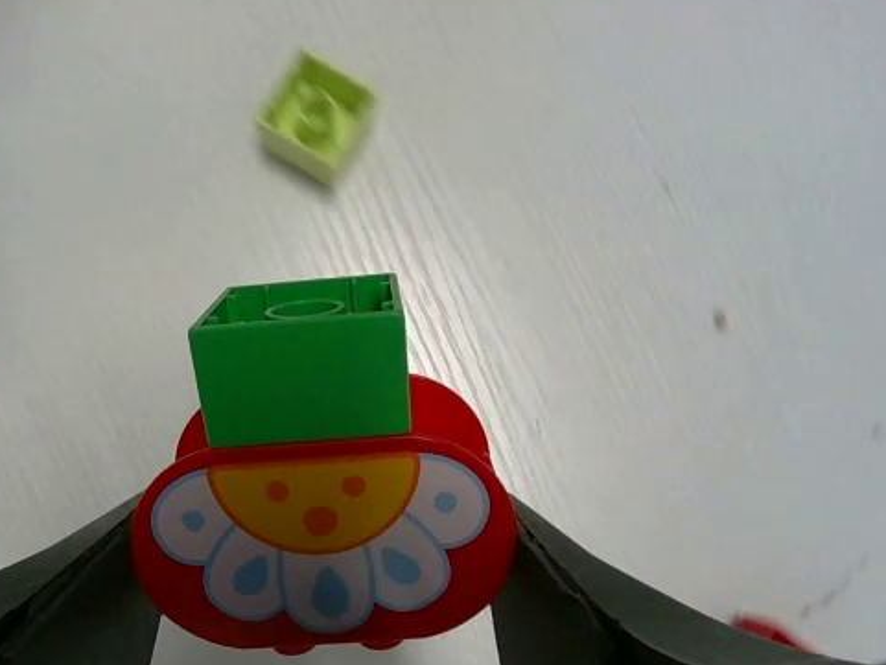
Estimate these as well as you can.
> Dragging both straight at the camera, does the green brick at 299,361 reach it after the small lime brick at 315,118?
no
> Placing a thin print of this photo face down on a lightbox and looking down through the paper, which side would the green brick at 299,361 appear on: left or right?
right
